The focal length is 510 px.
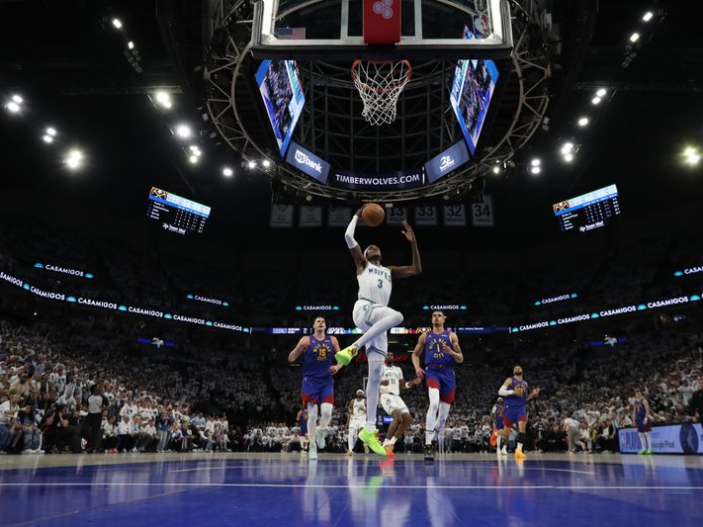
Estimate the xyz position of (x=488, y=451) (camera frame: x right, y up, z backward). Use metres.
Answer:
(6.35, -8.67, -23.36)

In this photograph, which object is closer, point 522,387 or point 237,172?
point 522,387

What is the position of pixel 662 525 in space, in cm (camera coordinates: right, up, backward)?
(131, -110, -210)

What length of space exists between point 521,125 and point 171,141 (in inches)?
616

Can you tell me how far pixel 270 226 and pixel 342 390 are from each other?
454 inches

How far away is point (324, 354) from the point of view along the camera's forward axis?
334 inches

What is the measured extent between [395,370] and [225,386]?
24965 mm

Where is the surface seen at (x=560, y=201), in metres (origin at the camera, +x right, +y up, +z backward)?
(13.13, 3.91, -31.71)

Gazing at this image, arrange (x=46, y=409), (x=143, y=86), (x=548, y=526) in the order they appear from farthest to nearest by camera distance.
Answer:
1. (x=143, y=86)
2. (x=46, y=409)
3. (x=548, y=526)

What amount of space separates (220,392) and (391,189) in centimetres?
1998

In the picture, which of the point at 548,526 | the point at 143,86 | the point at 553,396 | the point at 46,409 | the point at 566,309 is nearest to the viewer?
the point at 548,526

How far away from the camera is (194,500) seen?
2.91 meters

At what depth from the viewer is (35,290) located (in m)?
28.6

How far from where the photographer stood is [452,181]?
1863 cm

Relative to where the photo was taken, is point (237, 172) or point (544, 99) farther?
point (237, 172)

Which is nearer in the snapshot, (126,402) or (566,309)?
(126,402)

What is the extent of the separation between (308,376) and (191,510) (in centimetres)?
600

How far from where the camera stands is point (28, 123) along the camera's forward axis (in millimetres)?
23344

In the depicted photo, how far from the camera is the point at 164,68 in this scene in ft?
54.0

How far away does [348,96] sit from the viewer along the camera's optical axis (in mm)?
24922

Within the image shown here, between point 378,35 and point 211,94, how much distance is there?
28.7 feet

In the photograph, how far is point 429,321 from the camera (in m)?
38.1

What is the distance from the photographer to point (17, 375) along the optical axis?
13.0 meters
